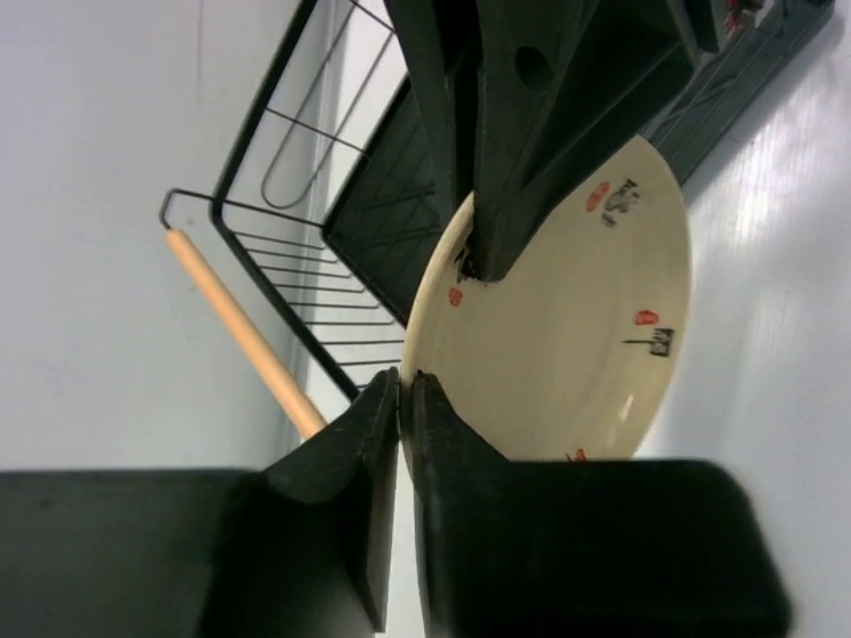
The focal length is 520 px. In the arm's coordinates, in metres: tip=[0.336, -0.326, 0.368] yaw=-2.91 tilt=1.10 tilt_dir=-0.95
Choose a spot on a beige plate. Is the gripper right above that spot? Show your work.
Beige plate: at (553, 358)
Spot straight below the gripper: (490, 380)
Offset right in the image ≈ 0.006 m
Offset up in the image ≈ 0.008 m
Image right, in the arm's axes = (cos(yaw), sin(yaw)) = (cos(-2.91), sin(-2.91)) = (-0.973, -0.230)
Image up, in the arm's axes = (-sin(yaw), cos(yaw)) = (0.230, -0.973)
Move = offset right · image right + offset up · image up = 0.006 · (-0.973, -0.230) + 0.008 · (0.230, -0.973) = (-0.004, -0.009) m
Goal = tip + move = (0.336, -0.326) + (-0.004, -0.009) = (0.332, -0.335) m
Length of the move = √((-0.004)² + (-0.009)²) = 0.010 m
Lined up (within 0.02 m)? 0.010 < 0.02, so yes
